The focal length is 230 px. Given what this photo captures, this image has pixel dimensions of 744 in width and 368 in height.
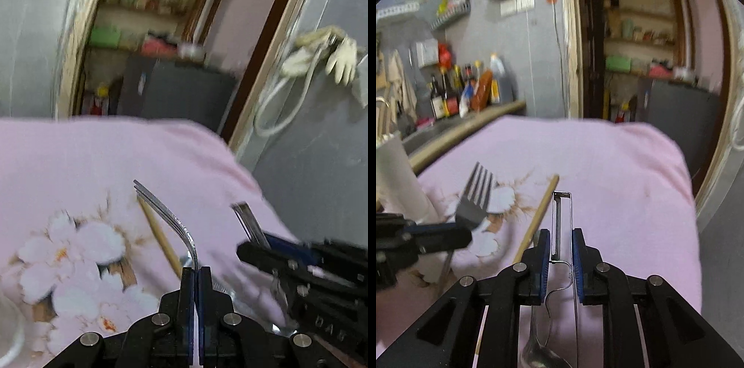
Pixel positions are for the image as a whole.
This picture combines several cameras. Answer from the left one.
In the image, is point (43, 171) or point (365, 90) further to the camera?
point (365, 90)

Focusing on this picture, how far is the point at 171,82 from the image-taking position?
1.047 m

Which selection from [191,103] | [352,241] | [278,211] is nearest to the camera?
[352,241]

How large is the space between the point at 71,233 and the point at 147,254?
0.242ft

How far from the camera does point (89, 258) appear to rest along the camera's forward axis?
172 mm

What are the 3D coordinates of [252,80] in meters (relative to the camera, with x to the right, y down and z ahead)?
(0.283, -0.449, 0.868)

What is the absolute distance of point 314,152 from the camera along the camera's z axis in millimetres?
755

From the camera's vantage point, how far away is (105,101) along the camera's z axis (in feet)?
5.270

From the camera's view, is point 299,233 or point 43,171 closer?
point 43,171

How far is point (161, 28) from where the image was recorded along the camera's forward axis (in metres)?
1.639

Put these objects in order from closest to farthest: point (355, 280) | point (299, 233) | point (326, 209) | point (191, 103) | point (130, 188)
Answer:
point (355, 280)
point (130, 188)
point (326, 209)
point (299, 233)
point (191, 103)

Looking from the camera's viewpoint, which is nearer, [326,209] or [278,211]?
[326,209]

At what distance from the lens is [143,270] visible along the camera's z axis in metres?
0.182

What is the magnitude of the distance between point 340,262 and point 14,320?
22.8 cm

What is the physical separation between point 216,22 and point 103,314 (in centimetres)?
190.0

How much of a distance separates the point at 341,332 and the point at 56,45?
2.556 feet

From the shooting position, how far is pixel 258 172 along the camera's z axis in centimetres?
102.8

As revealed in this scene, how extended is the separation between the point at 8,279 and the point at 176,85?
3.603ft

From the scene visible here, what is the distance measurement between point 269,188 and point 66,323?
96.6cm

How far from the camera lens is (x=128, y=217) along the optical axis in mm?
229

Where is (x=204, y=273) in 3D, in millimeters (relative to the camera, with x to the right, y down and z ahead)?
(10, 45, 110)

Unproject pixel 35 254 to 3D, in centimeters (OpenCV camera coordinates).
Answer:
(-12.7, 5.5, 15.5)

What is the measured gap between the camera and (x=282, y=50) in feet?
2.426
